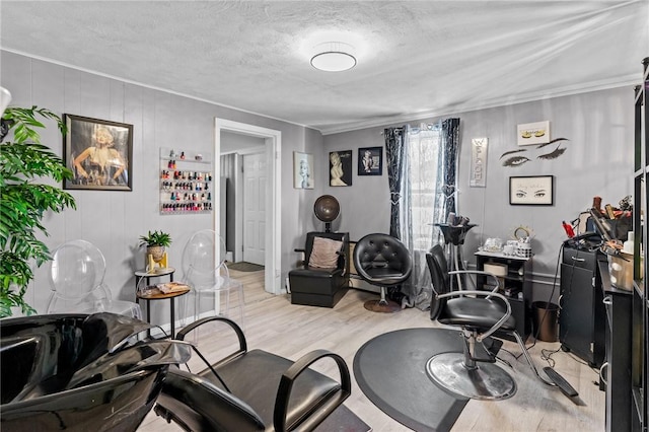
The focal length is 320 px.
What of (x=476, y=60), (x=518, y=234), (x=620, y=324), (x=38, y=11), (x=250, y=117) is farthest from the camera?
(x=250, y=117)

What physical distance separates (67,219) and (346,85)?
2716 mm

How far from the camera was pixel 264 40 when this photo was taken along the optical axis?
84.9 inches

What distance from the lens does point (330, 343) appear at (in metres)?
3.01

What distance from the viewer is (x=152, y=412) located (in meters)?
2.06

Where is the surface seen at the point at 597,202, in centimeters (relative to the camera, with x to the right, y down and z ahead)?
(190, -10, 221)

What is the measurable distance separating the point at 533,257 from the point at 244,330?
312 cm

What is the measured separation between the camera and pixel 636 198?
1.30 m

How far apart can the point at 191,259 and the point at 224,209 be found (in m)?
3.44

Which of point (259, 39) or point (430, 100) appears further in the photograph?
point (430, 100)

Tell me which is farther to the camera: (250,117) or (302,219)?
(302,219)

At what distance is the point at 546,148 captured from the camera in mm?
3242

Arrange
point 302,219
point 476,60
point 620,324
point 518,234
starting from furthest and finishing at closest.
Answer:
point 302,219 > point 518,234 > point 476,60 > point 620,324

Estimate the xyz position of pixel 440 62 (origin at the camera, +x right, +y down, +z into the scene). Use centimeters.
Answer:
(92, -122, 250)

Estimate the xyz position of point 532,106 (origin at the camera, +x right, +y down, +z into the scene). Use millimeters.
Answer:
(2179, -1140, 3309)

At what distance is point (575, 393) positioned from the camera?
2.15m

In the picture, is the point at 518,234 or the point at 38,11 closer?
the point at 38,11

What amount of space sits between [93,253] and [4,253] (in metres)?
0.80

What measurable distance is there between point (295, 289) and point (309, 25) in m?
3.06

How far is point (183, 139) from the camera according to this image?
133 inches

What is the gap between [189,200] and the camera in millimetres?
3451

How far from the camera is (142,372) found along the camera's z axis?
2.84 feet

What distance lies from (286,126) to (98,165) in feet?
8.02
